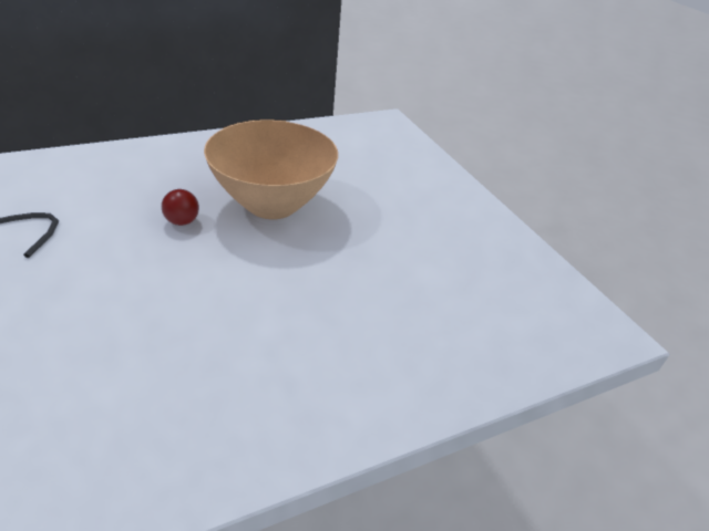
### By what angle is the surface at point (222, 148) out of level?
around 66 degrees

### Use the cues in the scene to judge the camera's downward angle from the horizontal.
around 40 degrees

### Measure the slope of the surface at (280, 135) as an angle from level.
around 67 degrees

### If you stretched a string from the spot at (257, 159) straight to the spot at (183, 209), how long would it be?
around 13.6 cm

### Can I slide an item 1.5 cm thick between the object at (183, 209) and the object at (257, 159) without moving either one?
yep

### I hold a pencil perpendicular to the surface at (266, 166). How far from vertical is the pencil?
around 54 degrees

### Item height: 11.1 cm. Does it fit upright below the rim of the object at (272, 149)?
nope

